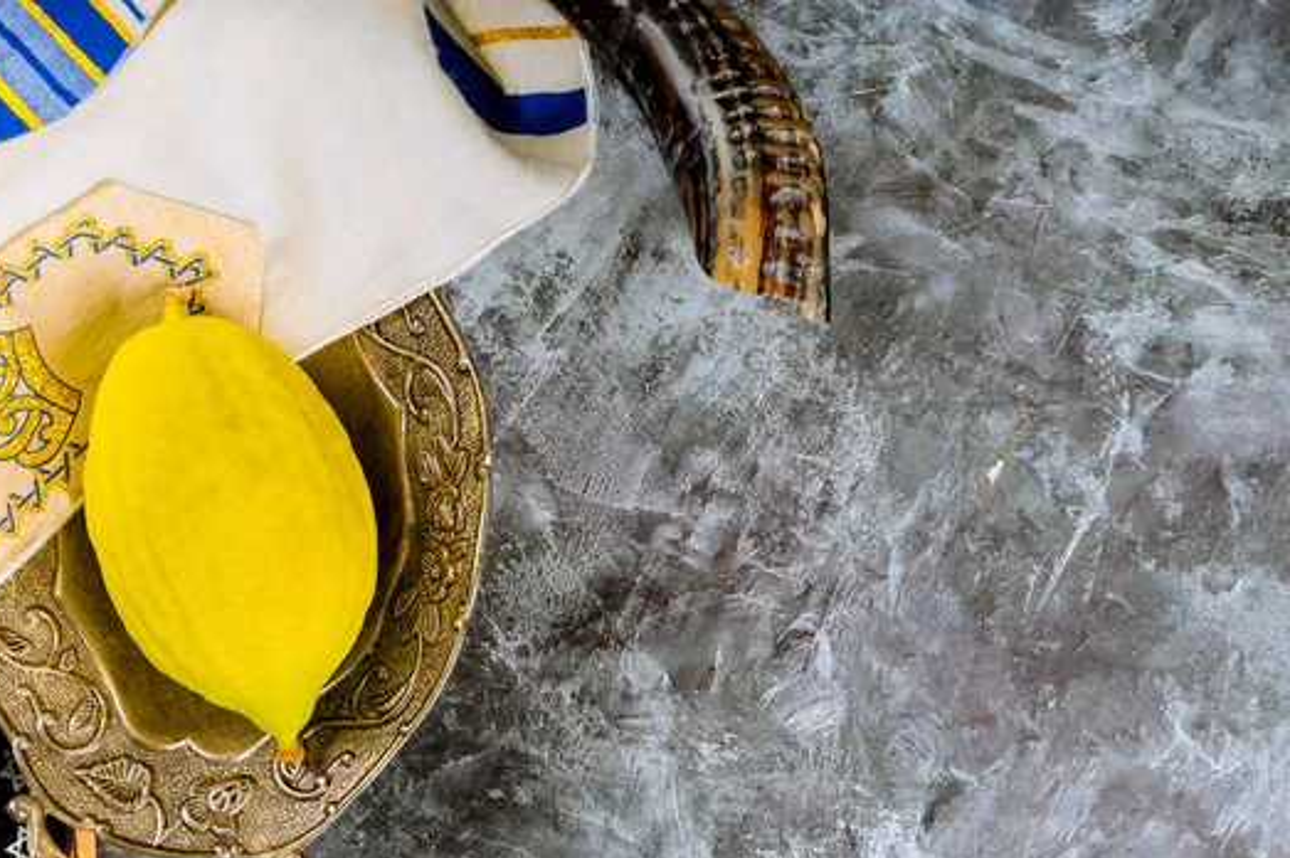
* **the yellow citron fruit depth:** 44.4 centimetres.
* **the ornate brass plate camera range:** 49.8 centimetres.
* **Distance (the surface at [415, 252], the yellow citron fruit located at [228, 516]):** 10.0 centimetres.
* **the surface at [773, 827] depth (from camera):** 54.3 centimetres.
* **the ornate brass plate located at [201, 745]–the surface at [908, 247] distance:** 25.8 centimetres.
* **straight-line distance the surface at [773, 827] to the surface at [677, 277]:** 17.3 centimetres.
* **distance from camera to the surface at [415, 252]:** 49.6 centimetres.
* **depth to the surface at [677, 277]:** 53.9 centimetres.
